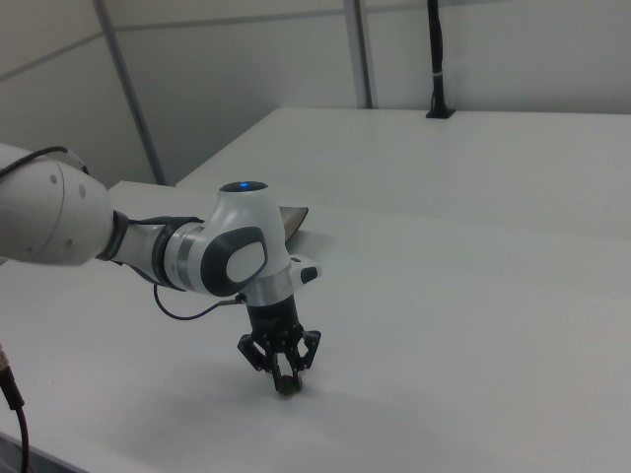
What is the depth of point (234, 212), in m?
0.803
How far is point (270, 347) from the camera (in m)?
0.937
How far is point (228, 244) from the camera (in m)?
0.771
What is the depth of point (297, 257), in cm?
93.8
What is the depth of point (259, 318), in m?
0.897
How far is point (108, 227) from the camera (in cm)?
63.0
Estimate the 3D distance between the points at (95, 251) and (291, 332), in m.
0.383
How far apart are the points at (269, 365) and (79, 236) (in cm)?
45.0
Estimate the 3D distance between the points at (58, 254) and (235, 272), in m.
0.241
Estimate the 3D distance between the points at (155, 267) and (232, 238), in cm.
12.3
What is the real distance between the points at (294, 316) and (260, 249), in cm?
15.5
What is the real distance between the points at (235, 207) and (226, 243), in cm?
6.1
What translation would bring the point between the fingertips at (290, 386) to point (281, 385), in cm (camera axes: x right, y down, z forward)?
-1.5, -0.2, -0.1
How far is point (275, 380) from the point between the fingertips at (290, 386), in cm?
3.1
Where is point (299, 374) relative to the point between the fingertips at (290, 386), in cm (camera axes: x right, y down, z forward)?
1.5, -2.5, -2.3
